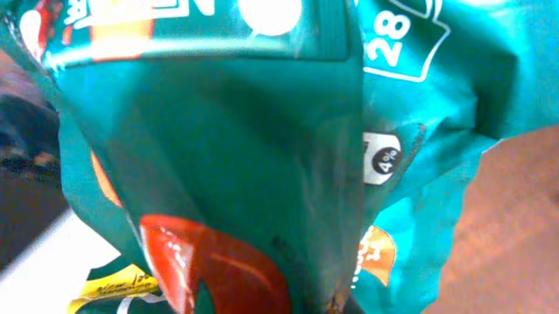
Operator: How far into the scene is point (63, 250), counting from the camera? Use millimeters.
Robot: ~377 mm
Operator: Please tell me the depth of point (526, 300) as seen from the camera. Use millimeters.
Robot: ~369 mm
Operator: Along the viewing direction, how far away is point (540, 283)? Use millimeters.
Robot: ~369 mm
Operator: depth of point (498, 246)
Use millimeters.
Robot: ~412 mm
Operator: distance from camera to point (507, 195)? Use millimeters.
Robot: ~436 mm
